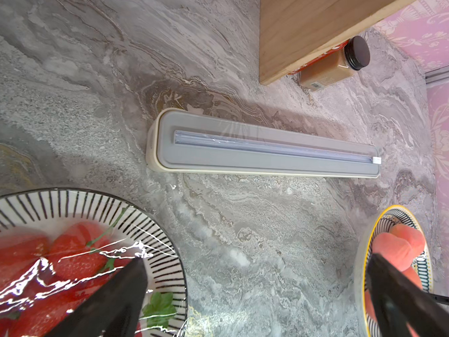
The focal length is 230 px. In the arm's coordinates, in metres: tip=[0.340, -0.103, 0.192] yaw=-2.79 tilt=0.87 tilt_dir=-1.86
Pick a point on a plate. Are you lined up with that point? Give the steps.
Plate: pixel (47, 210)
Going straight down, the gripper lands at: (160, 217)
Offset right in the picture ≈ -0.089 m
Offset up in the picture ≈ 0.012 m
Picture right, in the arm's axes = (cos(yaw), sin(yaw)) = (cos(-2.79), sin(-2.79)) = (-0.939, -0.344)
Picture up, in the arm's axes = (-sin(yaw), cos(yaw)) = (0.344, -0.939)
Move = offset right * picture right + offset up * picture up = -0.089 * (-0.939, -0.344) + 0.012 * (0.344, -0.939) = (0.088, 0.019) m
New position = tip + move = (0.340, -0.103) + (0.088, 0.019) = (0.428, -0.084) m
Distance to move = sqrt(0.088^2 + 0.019^2) = 0.090 m
Lined up (within 0.02 m)? 0.090 >= 0.02, so no
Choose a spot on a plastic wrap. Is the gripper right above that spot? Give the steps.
Plastic wrap: pixel (31, 249)
Going straight down, the gripper lands at: (160, 217)
Offset right in the picture ≈ -0.092 m
Offset up in the picture ≈ -0.011 m
Picture right, in the arm's axes = (cos(yaw), sin(yaw)) = (cos(-2.79), sin(-2.79)) = (-0.939, -0.344)
Picture up, in the arm's axes = (-sin(yaw), cos(yaw)) = (0.344, -0.939)
Move = offset right * picture right + offset up * picture up = -0.092 * (-0.939, -0.344) + (-0.011) * (0.344, -0.939) = (0.083, 0.042) m
New position = tip + move = (0.340, -0.103) + (0.083, 0.042) = (0.423, -0.061) m
Distance to move = sqrt(0.083^2 + 0.042^2) = 0.093 m
Lined up (within 0.02 m)? 0.093 >= 0.02, so no
